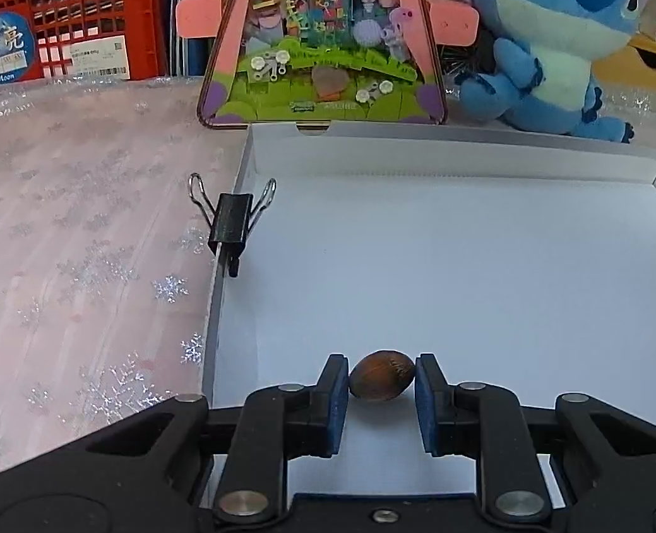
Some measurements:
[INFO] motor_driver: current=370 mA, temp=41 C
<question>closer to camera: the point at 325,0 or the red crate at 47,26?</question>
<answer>That's the point at 325,0.</answer>
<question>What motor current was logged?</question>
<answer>370 mA</answer>
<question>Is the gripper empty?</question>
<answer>No, it's holding something.</answer>
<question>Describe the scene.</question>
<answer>A black gripper holds a small brown, nut-like object over a shallow white box with a black binder clip on its edge. The box sits on a pale pink cover. Behind it are a red basket, a colorful toy set and a blue plush toy.</answer>
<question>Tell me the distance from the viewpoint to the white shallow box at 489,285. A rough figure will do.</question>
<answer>The depth is 219 mm.</answer>
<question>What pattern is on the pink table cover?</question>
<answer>Silvery snowflakes</answer>
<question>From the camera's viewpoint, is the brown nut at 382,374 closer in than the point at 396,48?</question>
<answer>Yep.</answer>
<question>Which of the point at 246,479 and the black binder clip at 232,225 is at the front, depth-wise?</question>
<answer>The point at 246,479 is closest.</answer>
